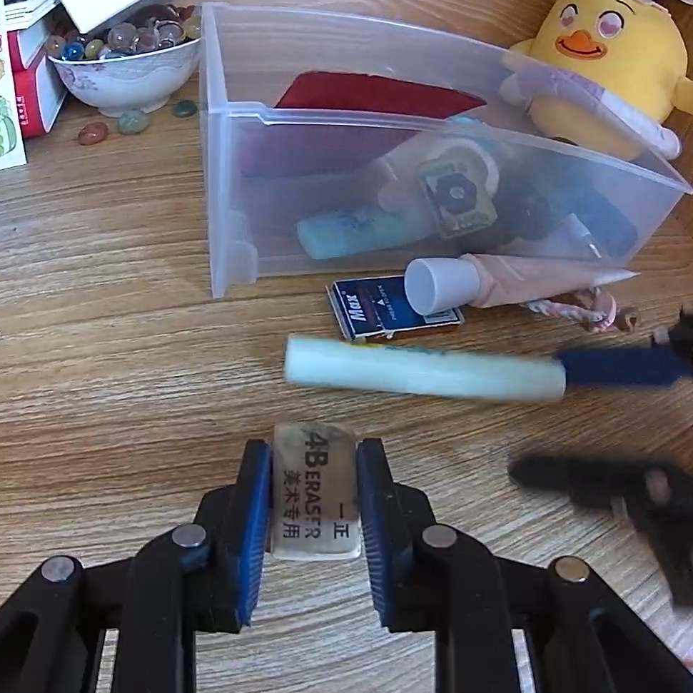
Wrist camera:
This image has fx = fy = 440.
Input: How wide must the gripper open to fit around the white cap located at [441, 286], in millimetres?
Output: ~19 millimetres
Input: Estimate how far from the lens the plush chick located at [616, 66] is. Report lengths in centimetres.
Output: ~22.6 centimetres
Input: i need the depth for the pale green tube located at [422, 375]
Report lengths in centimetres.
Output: ~14.4 centimetres
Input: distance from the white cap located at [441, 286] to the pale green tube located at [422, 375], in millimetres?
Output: ~33 millimetres
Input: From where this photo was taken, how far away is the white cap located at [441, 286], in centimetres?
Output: ~15.1 centimetres
